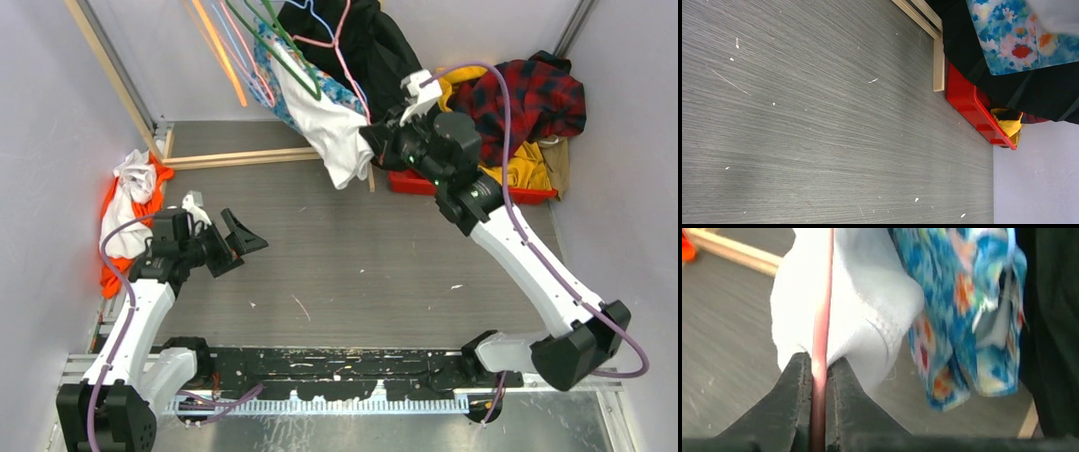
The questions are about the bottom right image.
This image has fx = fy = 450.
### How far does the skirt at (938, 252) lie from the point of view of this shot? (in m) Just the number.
0.29

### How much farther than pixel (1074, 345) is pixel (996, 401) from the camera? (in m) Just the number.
0.31

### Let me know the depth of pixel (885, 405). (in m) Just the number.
0.56

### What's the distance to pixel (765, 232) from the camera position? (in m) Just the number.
0.75

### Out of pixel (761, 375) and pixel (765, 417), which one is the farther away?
pixel (761, 375)

